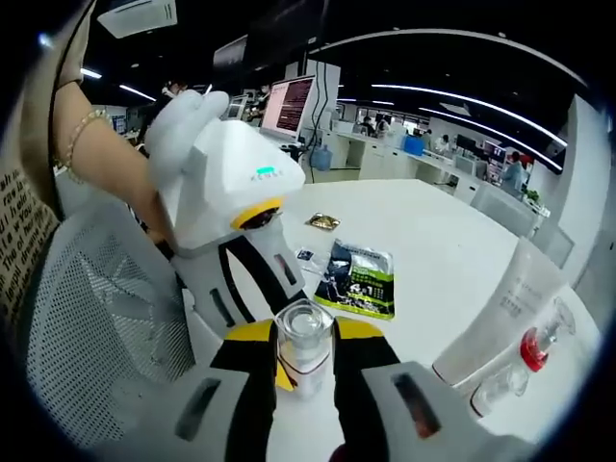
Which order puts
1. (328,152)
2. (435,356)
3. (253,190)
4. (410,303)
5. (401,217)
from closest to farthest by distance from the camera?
(253,190) < (435,356) < (410,303) < (401,217) < (328,152)

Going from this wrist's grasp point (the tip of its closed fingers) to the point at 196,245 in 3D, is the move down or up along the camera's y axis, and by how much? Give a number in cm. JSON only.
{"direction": "up", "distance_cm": 4.7}

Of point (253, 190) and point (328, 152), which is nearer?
point (253, 190)

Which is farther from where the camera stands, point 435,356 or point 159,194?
point 435,356

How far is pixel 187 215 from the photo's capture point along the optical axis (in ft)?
0.26

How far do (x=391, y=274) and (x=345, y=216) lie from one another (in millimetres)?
212

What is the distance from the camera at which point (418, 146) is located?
234.1cm

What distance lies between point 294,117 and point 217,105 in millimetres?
585

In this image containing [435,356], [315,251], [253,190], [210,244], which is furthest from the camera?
[315,251]

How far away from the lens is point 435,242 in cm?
42.9

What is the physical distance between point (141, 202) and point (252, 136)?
3.95 inches

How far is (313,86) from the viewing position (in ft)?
1.63

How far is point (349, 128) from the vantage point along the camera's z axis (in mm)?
3421

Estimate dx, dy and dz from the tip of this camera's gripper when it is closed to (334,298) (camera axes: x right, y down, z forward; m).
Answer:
(0.027, 0.039, 0.138)

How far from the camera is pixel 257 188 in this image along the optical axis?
0.08 m

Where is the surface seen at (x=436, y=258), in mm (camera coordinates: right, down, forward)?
(281, 61, 370)

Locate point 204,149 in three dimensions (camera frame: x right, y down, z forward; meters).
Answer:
(-0.044, -0.035, 0.074)

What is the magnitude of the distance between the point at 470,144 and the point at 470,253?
5124 millimetres

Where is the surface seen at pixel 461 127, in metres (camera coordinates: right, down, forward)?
(4.339, -2.878, 3.854)

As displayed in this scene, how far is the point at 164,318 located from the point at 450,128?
256.51 inches

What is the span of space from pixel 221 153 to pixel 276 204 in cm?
3.5

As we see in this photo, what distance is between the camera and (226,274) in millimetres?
126

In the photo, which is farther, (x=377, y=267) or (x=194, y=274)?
(x=377, y=267)

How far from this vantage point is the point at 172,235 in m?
0.09

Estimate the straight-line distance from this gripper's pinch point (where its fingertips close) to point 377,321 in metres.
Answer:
0.15

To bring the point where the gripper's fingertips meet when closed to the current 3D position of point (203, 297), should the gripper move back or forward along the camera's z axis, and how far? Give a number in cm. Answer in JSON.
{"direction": "back", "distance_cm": 1.9}

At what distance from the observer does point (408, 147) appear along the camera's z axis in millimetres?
2401
